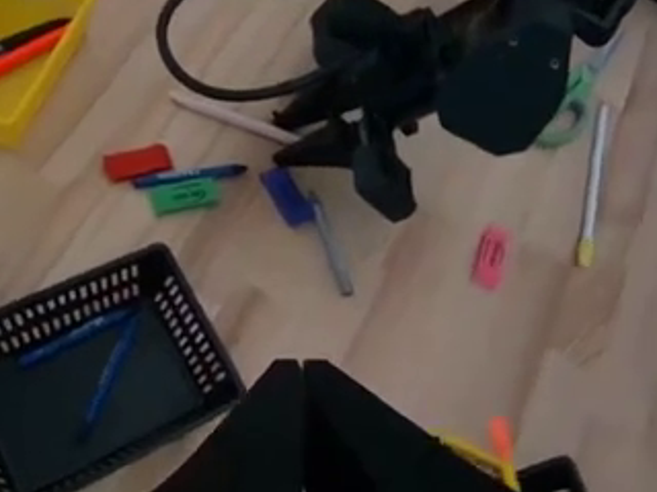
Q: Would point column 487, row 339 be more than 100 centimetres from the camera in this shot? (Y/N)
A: N
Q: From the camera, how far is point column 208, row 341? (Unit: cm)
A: 39.7 centimetres
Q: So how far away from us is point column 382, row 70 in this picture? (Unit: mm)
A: 421 millimetres
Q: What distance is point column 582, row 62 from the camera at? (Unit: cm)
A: 67.6 centimetres
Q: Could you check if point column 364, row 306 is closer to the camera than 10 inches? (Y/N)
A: N
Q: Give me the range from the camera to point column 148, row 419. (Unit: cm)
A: 40.5 centimetres
